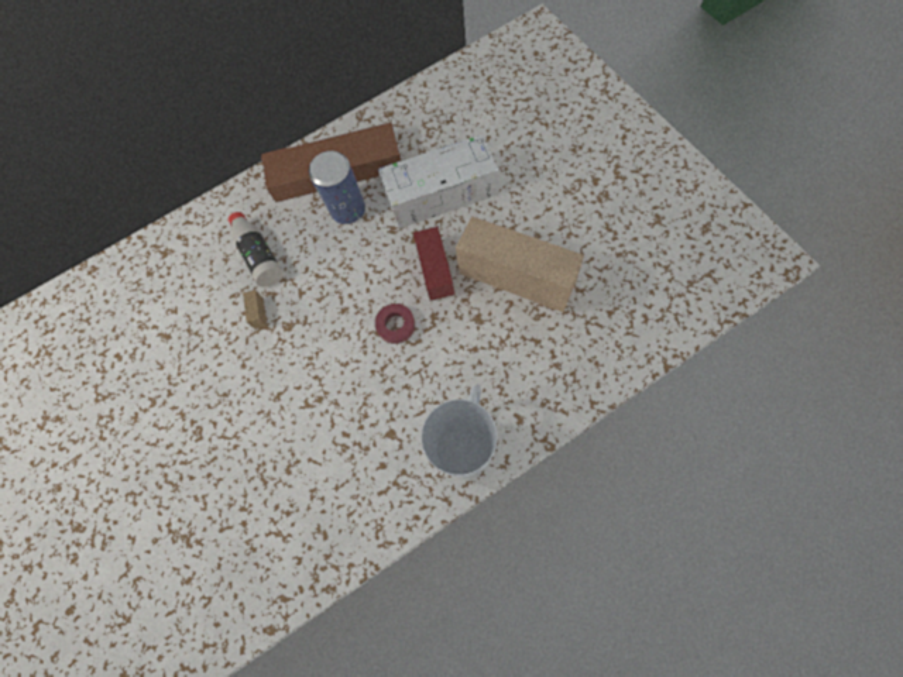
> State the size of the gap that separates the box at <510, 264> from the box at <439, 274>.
Roughly 0.6 in
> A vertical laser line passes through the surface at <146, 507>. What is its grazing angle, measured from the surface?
Roughly 90 deg
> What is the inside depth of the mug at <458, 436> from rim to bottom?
Roughly 4.2 in
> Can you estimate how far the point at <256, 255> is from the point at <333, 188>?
Roughly 6.9 in
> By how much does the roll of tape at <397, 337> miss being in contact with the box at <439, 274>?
Roughly 1.4 in
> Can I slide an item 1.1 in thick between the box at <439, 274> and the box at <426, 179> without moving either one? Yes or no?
Yes
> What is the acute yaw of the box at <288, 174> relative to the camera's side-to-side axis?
Roughly 13 deg
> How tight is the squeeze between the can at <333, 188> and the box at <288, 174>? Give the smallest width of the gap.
Roughly 0.8 in
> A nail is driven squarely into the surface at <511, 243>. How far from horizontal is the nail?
Roughly 90 deg
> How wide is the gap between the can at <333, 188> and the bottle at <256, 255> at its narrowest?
Roughly 4.7 in
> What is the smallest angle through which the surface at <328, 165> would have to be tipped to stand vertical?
Roughly 90 deg
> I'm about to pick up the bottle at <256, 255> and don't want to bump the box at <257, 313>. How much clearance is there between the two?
Roughly 0.5 in
